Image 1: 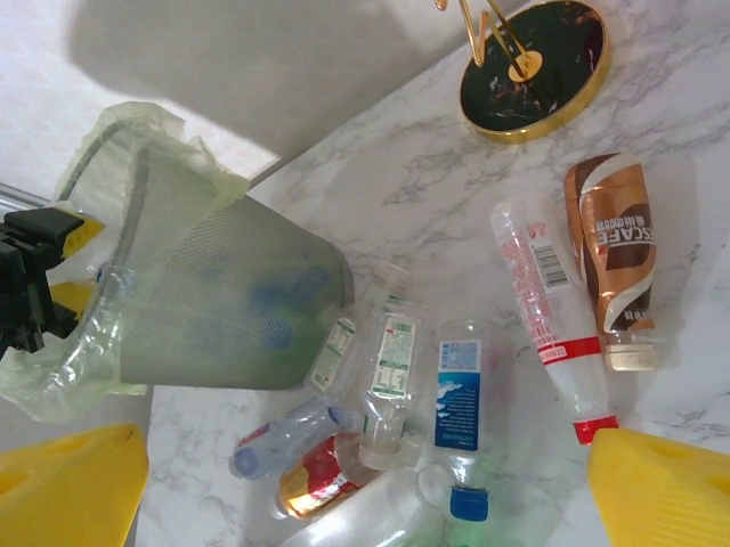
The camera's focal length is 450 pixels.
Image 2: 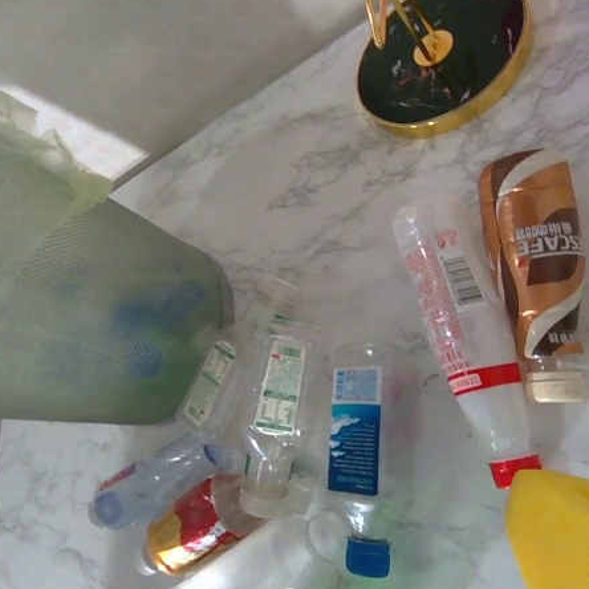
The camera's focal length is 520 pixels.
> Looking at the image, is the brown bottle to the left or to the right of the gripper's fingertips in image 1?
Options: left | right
right
